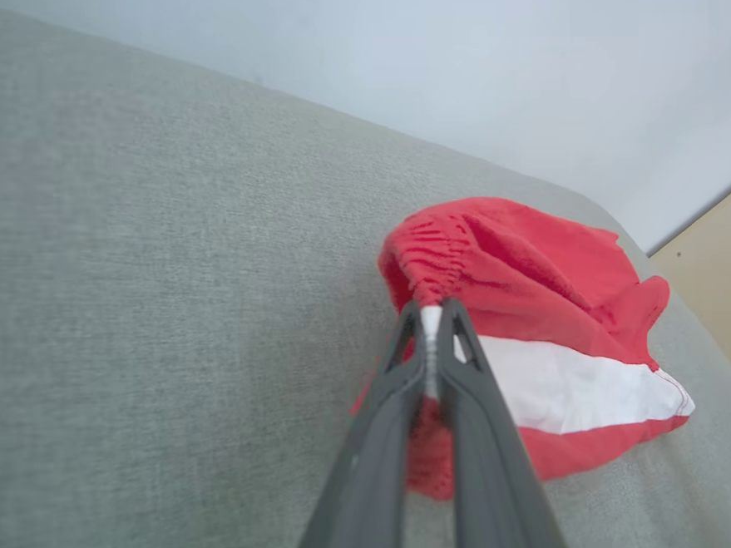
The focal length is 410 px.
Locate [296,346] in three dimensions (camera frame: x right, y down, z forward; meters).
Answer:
(-0.028, 0.030, 0.179)

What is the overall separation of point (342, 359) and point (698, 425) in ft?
1.08

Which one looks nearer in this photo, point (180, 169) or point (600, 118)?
point (180, 169)

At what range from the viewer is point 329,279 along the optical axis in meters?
0.21

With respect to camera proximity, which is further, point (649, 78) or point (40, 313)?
point (649, 78)

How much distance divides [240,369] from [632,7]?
2.409 feet

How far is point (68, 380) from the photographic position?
0.14m

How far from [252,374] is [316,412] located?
29 mm

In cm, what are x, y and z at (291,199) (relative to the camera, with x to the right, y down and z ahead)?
(-4.0, -4.2, 23.9)

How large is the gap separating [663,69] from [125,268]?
2.771 ft

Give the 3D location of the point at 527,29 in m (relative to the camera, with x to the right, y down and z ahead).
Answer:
(0.234, -0.356, 0.563)

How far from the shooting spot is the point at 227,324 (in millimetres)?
172

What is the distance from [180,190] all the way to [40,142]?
57mm

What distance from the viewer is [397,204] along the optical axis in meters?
0.29

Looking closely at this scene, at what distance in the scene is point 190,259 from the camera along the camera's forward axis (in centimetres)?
18.4

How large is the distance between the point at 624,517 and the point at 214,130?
1.056ft

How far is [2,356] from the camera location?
13.4 cm

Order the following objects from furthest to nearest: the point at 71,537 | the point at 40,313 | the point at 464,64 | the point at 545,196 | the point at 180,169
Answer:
1. the point at 464,64
2. the point at 545,196
3. the point at 180,169
4. the point at 40,313
5. the point at 71,537

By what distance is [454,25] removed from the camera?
537 mm

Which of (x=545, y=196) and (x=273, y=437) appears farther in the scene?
(x=545, y=196)

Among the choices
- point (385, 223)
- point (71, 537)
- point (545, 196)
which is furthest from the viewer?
point (545, 196)

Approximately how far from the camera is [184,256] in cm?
18.3

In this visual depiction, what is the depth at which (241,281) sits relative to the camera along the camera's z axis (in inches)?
7.38
